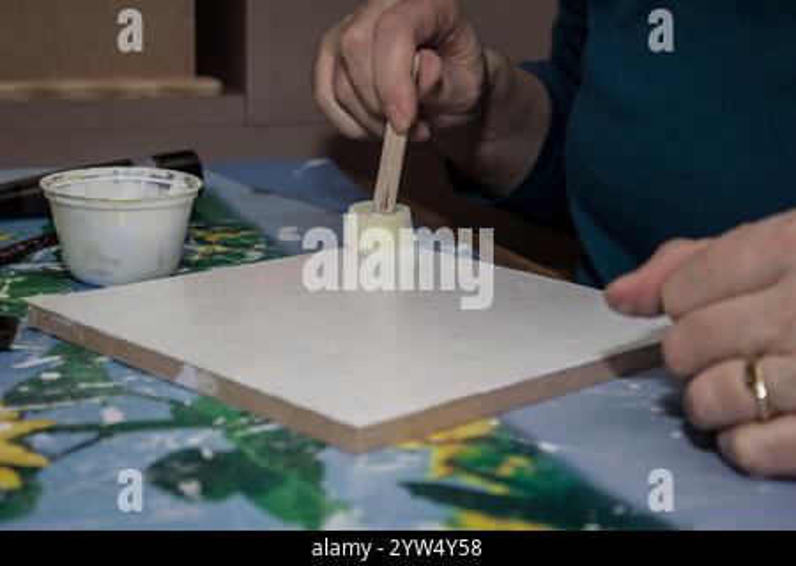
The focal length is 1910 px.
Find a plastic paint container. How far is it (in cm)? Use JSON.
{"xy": [121, 221], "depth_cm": 91.8}
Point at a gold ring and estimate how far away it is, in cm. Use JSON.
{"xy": [759, 390], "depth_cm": 71.0}
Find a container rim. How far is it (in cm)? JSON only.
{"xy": [121, 174], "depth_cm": 99.0}
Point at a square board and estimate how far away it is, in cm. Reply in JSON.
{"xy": [358, 347], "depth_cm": 79.8}
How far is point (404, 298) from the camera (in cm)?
87.6
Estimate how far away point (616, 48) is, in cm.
105.3
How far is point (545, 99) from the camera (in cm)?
121.7
